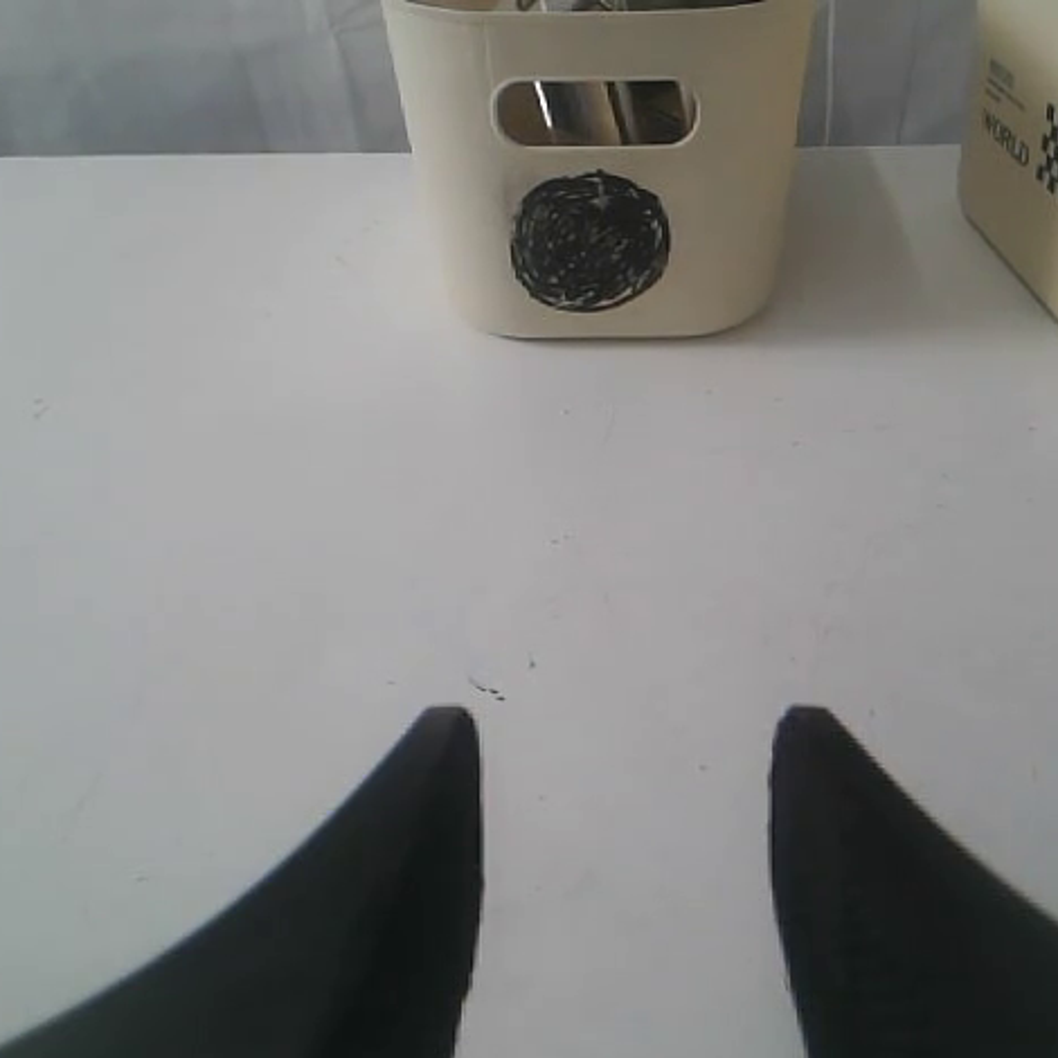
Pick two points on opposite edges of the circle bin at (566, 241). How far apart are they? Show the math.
True size ≈ 15.6 cm
Edge pixels: (415, 168), (791, 168)
Apparent size = 791 − 415 = 376 px
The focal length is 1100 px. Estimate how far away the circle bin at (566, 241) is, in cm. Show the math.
Distance from the camera = focal length × true size ÷ apparent size = 1100 × 15.6 ÷ 376 = 45.6 cm
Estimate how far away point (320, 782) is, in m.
0.306
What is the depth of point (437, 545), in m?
0.388
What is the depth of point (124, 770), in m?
0.310
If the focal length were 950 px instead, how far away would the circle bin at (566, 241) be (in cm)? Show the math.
Distance from the camera = focal length × true size ÷ apparent size = 950 × 15.6 ÷ 376 = 39.4 cm
